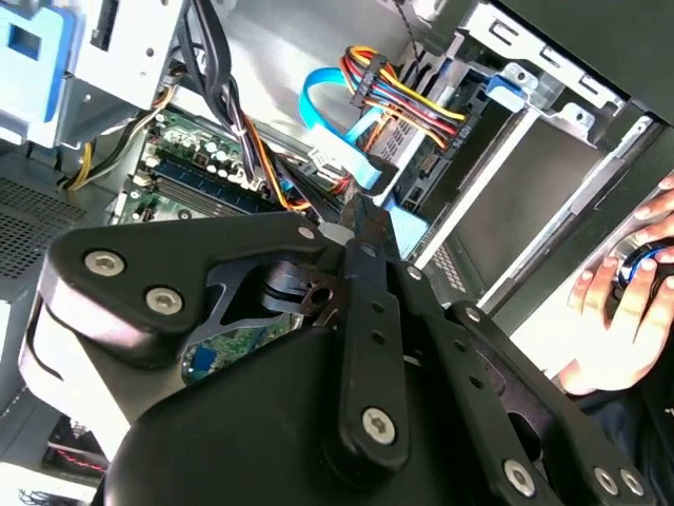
Euclidean distance the surface at (574, 73) to the surface at (103, 195) (millimetres): 350
Euclidean distance the surface at (653, 218) to the surface at (112, 290) (millimetres): 470
Euclidean distance the surface at (185, 247) to the surface at (119, 427) (millimetres): 36
measured depth of the surface at (119, 427) (millimetres): 62
